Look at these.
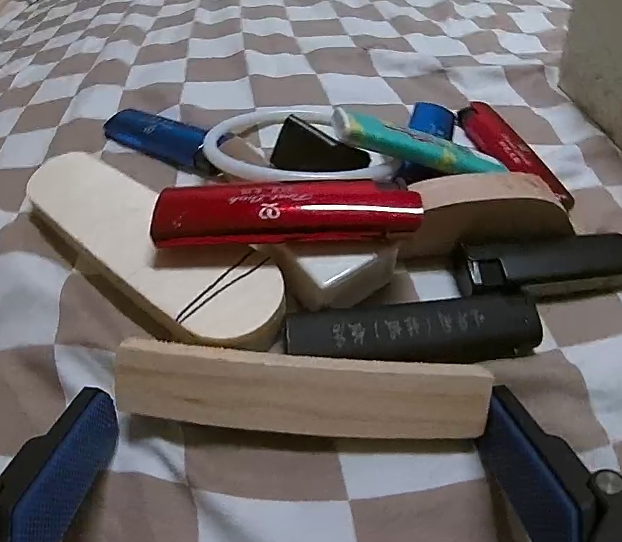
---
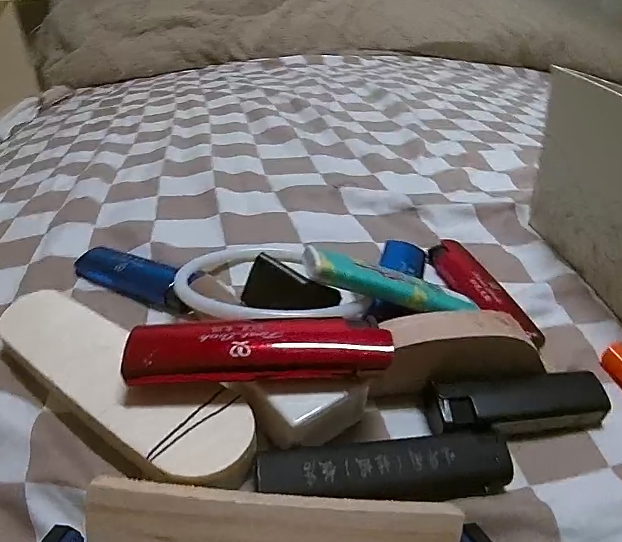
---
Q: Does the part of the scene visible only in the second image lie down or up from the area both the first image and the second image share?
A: up
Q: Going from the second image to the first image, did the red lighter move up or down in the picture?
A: up
